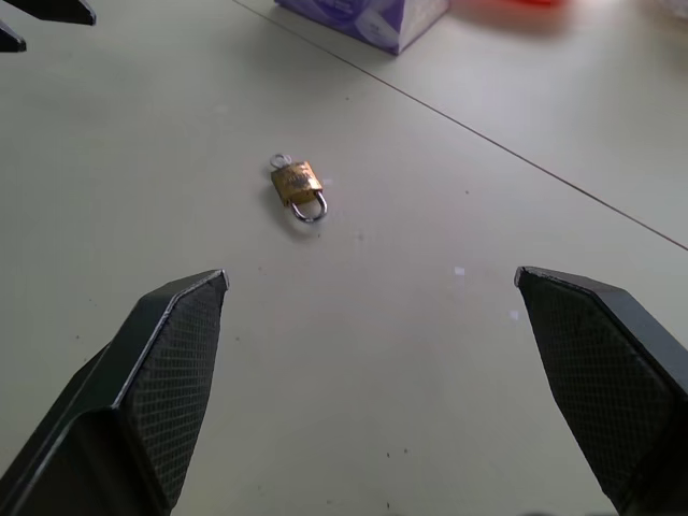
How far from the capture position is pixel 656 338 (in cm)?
6.4

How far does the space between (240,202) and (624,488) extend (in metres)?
0.216

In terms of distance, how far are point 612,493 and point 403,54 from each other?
13.36 inches

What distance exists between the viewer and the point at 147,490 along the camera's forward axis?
2.43 inches

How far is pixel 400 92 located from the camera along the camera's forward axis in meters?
0.314

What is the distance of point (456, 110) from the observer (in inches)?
12.03

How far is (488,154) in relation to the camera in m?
0.282

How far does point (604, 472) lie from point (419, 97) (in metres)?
0.287

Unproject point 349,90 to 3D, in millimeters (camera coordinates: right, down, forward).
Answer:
(8, -122, 312)

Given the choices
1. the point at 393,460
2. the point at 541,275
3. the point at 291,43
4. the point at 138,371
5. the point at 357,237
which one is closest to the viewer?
the point at 138,371

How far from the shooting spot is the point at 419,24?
34.5 centimetres

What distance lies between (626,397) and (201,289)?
0.075m

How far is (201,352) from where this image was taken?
3.24 inches

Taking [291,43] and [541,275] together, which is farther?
[291,43]

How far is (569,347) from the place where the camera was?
0.260 feet

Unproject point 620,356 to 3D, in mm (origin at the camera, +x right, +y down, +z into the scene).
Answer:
(44, 15, 65)

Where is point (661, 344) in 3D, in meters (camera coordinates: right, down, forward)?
(0.048, 0.013, 0.063)

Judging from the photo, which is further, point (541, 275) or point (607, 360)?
point (541, 275)

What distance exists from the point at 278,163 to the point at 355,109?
0.078 meters

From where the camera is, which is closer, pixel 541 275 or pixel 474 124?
pixel 541 275

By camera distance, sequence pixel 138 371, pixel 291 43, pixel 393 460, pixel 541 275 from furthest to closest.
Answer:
pixel 291 43
pixel 393 460
pixel 541 275
pixel 138 371

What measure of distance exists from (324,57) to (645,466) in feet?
1.089

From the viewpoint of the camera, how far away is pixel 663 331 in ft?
0.212
